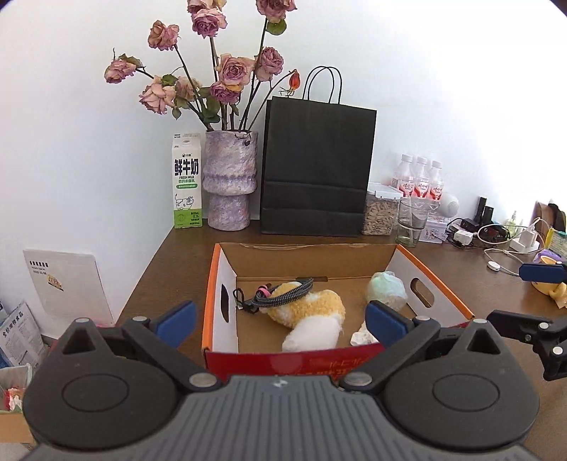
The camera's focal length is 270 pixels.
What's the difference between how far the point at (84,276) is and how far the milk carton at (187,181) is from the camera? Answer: 17cm
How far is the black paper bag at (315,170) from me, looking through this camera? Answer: 60cm
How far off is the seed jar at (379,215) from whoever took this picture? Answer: 66cm
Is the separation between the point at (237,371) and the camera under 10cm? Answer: no
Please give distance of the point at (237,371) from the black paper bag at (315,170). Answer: 49cm
